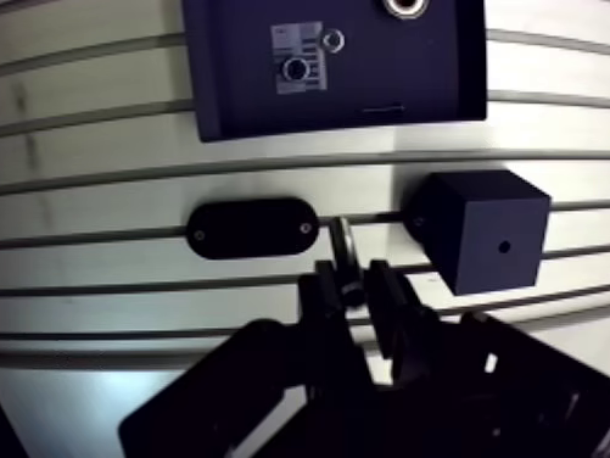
1. How far away from the viewer does the spot at (387, 158) sit? Answer in centimetres. Return JSON.
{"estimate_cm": 37.0}
2. I'm wondering how far the spot at (592, 67) is from the spot at (546, 28). Answer in centimetres. Return JSON.
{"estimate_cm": 6.2}
3. Tell me: the spot at (546, 28) or the spot at (93, 310), which is nearer the camera? Return JSON.
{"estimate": "spot at (546, 28)"}
4. Using depth, how far is the spot at (93, 310) from the spot at (387, 158)? Answer in centimetres. Return JSON.
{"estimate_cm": 28.8}
